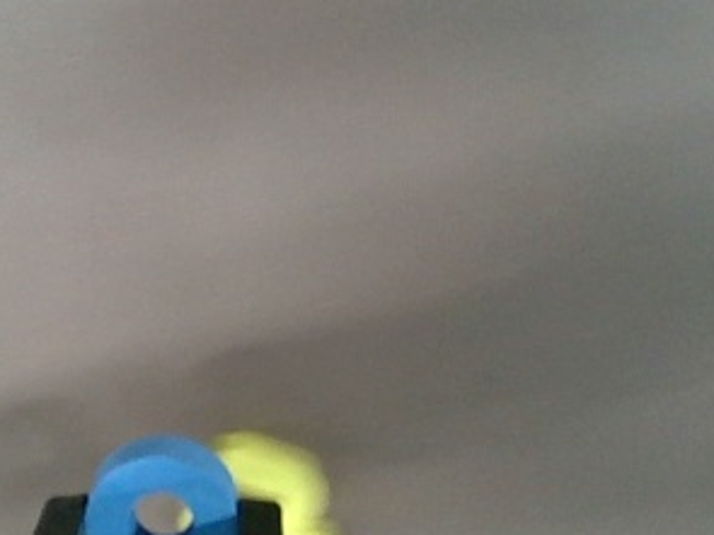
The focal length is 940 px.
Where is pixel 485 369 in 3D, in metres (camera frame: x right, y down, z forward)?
(0.028, 0.022, 0.214)

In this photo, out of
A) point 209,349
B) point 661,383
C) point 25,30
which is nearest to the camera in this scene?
point 25,30

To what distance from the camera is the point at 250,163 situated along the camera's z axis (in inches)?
7.47

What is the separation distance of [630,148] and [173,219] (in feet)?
0.317

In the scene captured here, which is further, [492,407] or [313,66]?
[492,407]

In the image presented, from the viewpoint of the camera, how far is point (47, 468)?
202 mm

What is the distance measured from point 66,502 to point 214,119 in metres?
0.079

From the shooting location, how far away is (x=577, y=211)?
0.676ft

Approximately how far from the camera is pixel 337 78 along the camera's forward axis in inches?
7.38

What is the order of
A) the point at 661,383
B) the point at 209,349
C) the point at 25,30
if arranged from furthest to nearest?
the point at 661,383
the point at 209,349
the point at 25,30

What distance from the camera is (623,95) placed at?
20.0 cm

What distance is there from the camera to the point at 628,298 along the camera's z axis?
215mm

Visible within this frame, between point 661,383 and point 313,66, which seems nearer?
point 313,66

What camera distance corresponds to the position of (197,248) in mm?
193

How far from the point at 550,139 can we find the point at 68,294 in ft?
0.346

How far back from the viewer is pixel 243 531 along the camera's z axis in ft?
0.478

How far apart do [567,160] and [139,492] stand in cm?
11.2

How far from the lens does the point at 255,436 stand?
0.208 meters

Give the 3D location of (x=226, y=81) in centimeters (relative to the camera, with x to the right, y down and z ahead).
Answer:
(-2.6, -3.7, 18.4)

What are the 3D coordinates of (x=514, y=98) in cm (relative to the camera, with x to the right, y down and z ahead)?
(3.2, -3.5, 19.6)

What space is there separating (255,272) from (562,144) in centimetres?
6.9

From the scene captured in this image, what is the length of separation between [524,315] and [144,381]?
8.4 centimetres

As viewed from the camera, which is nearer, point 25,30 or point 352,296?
point 25,30
